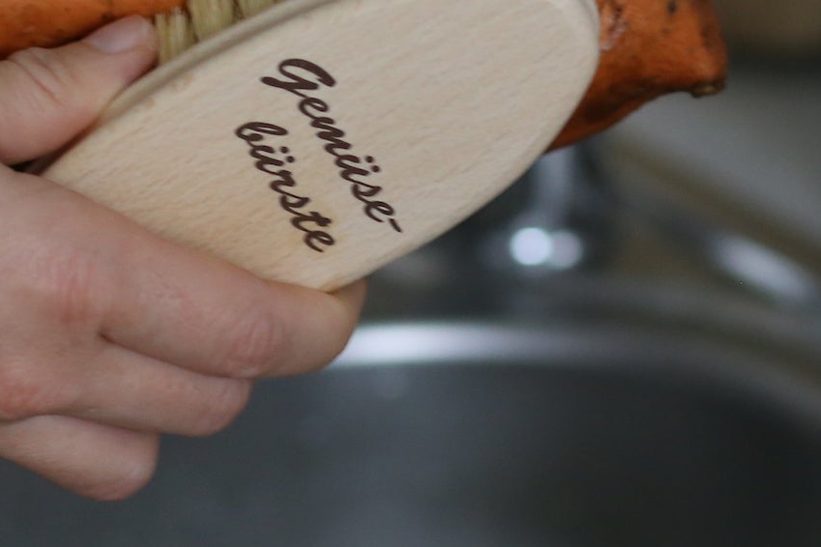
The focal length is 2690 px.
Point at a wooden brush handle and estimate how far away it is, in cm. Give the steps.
Location: (350, 115)
Opposite edges: (69, 187), (597, 27)
Size in pixels = sqrt((597 - 69)^2 + (187 - 27)^2) = 552 px
Actual size ≈ 11.1 cm
Depth = focal length * actual size / size in pixels = 2690 * 11.1 / 552 = 54.1 cm
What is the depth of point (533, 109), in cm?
54.7
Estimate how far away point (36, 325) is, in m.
0.54
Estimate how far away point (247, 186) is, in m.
0.55
